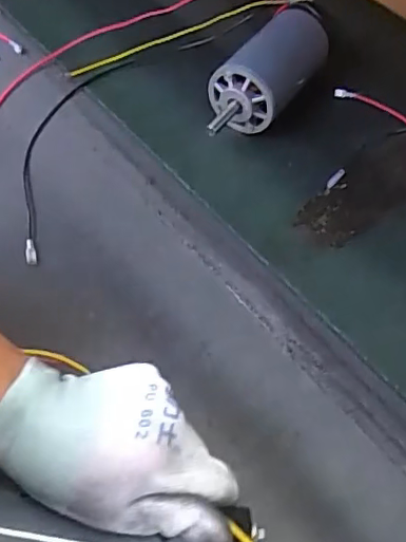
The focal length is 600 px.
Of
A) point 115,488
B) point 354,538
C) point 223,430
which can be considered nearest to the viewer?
point 115,488

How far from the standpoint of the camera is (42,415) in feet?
1.044

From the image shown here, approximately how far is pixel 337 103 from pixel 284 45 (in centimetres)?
8.8

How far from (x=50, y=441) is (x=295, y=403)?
0.205 m

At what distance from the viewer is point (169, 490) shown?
0.315 metres

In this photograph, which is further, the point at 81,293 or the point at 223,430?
the point at 81,293

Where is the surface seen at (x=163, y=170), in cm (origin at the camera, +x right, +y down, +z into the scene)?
(-3.8, -9.9, 59.0)

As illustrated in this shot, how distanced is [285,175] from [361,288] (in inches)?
5.68

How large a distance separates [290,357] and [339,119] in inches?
12.26

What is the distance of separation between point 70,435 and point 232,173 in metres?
0.348

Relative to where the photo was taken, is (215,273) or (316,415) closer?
(316,415)

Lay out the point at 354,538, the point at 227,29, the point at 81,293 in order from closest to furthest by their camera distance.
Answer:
the point at 354,538 → the point at 81,293 → the point at 227,29

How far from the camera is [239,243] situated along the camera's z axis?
1.752 feet

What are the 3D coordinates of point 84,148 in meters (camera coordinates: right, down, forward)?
(-0.120, -0.125, 0.613)

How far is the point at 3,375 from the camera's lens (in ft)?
1.080

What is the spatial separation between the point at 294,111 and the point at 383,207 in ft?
0.550

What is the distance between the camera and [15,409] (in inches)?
12.55

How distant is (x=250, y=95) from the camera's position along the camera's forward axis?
59.0 centimetres

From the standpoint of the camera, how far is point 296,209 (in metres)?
0.569

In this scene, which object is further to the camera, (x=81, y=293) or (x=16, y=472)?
(x=81, y=293)

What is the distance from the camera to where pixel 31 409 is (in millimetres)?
321

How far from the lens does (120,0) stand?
812 mm

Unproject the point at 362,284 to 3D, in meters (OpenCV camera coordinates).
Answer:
(0.138, 0.012, 0.521)
